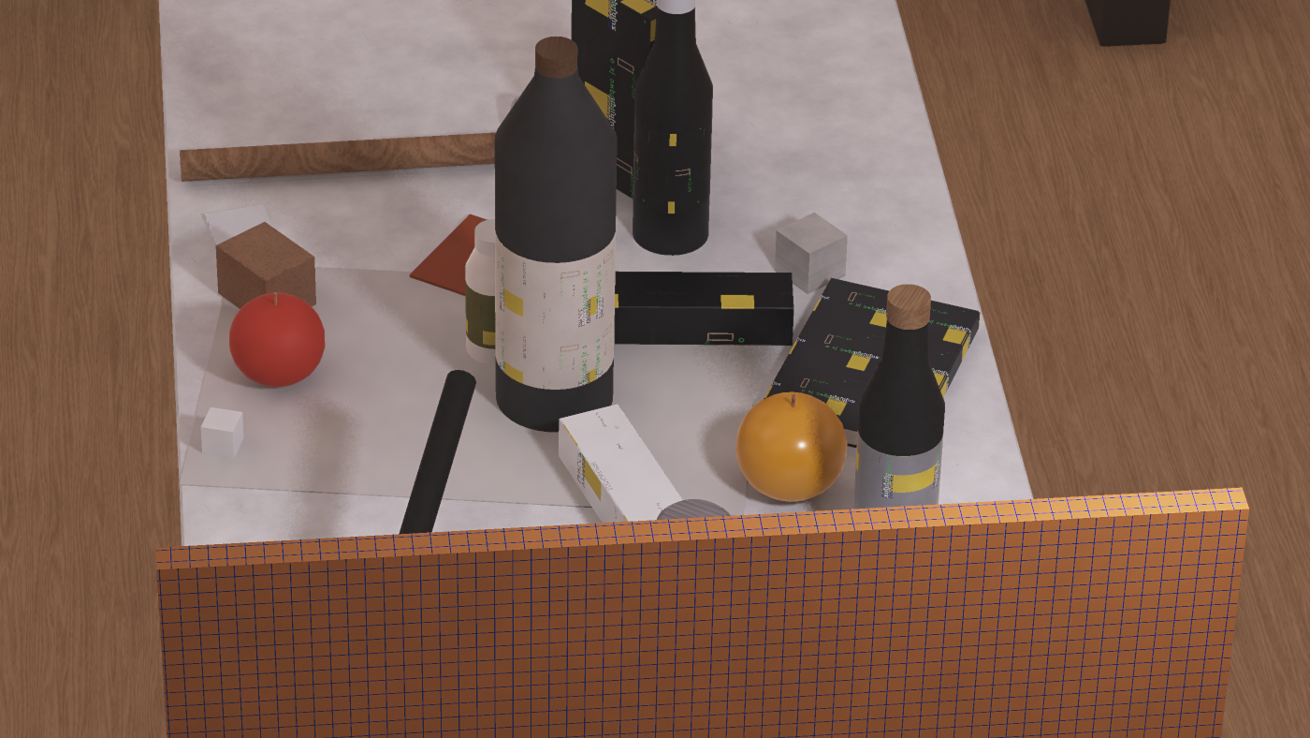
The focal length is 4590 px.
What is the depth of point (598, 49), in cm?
358.6
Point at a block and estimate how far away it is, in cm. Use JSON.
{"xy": [222, 432], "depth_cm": 335.3}
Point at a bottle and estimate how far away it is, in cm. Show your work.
Pixel: (901, 412)
Edges: (860, 395), (944, 400)
Span in pixels = sqrt((944 - 860)**2 + (400 - 395)**2) = 84 px
Real span ~ 5.8 cm
Depth = focal length * real span / span in pixels = 4590 * 5.8 / 84 = 316.9 cm
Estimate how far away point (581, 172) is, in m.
3.260
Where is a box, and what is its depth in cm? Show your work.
Pixel: (704, 308)
Edges: (615, 307), (794, 309)
Span in pixels = sqrt((794 - 615)**2 + (309 - 307)**2) = 179 px
Real span ~ 13.5 cm
Depth = focal length * real span / span in pixels = 4590 * 13.5 / 179 = 346.2 cm
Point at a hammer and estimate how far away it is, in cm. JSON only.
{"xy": [338, 156], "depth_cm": 364.2}
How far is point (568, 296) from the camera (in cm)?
332.3
